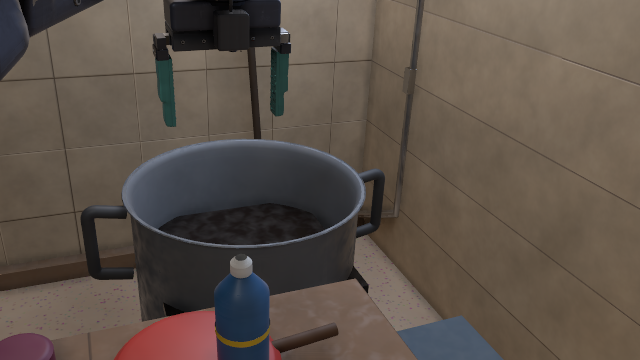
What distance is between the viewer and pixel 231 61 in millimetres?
2372

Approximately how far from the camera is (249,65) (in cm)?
232.8

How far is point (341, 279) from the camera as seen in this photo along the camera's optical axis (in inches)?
64.98

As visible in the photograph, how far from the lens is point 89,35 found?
2.132 meters

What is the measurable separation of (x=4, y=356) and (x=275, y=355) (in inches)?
15.95

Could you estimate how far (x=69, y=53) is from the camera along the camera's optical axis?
2.132 metres

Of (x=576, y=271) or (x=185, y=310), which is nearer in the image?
(x=185, y=310)

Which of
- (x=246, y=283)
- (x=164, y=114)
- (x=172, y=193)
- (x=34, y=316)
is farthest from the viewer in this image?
(x=34, y=316)

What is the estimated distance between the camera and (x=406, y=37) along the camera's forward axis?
7.582 ft

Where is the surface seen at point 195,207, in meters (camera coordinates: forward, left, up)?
(2.021, 0.430, -0.095)

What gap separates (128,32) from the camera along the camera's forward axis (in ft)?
7.146

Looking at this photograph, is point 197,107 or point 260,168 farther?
point 197,107

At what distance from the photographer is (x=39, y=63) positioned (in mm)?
2109

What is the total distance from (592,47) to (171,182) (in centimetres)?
129.4

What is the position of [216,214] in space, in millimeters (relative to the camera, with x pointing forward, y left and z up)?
(2002, 354, -118)

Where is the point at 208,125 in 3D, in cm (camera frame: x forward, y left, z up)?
(245.0, 46.6, 22.8)

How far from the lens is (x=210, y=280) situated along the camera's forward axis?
1.461 metres

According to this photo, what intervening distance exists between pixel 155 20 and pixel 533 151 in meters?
1.428

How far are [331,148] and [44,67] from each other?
1.241 meters

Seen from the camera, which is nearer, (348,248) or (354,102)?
(348,248)

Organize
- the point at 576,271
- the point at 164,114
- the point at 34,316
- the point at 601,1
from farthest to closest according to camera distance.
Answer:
1. the point at 34,316
2. the point at 576,271
3. the point at 601,1
4. the point at 164,114

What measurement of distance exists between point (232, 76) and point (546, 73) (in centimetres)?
125.7

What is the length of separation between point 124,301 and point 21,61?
3.214 feet
